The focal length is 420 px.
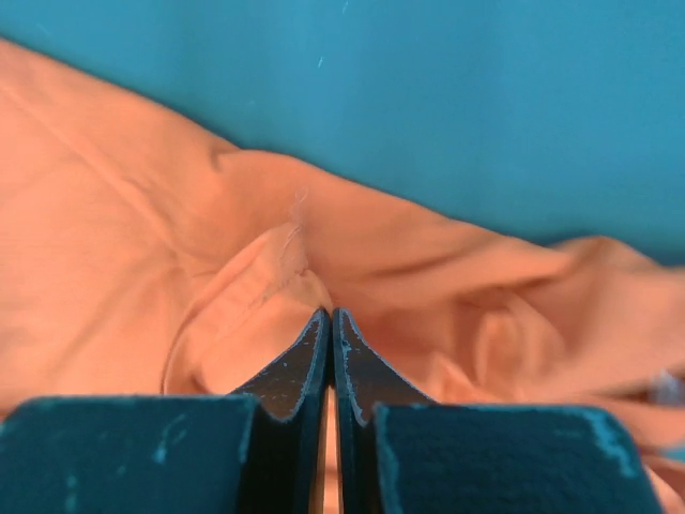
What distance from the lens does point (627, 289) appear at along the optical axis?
0.590 ft

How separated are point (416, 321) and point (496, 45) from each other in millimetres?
141

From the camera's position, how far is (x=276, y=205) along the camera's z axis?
20.8 centimetres

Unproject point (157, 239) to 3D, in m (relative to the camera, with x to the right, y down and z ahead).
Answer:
(-0.095, -0.011, 0.216)

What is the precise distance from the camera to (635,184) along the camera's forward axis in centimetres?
21.0

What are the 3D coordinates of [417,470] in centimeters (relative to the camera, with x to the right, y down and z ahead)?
(0.6, 1.5, 3.1)

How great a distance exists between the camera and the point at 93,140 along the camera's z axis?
20.3 cm

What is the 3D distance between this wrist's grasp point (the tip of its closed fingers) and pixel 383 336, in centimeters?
7.4

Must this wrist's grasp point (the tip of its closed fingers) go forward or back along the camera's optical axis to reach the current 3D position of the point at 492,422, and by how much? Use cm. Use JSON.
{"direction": "back", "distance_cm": 11.6}

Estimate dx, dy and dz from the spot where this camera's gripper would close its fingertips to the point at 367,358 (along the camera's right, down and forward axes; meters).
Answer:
(0.010, 0.003, -0.050)

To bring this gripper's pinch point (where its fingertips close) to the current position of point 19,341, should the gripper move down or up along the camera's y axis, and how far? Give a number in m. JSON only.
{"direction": "down", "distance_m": 0.023}

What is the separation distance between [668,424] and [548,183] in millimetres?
131

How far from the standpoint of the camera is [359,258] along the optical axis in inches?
8.38

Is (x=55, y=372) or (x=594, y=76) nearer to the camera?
(x=594, y=76)

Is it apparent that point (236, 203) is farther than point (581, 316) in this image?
Yes

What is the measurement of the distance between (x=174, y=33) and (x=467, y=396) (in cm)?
22.5

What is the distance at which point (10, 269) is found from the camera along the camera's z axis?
0.22 m

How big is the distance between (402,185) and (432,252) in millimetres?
36

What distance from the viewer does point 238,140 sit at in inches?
8.20

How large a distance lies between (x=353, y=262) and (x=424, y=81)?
0.312ft

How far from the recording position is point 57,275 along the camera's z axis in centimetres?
21.9

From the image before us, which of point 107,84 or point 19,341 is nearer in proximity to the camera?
point 107,84

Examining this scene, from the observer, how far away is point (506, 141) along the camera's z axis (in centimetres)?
20.7

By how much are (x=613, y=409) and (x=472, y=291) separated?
0.306 ft

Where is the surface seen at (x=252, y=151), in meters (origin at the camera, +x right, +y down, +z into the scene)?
(-0.044, -0.053, 0.204)
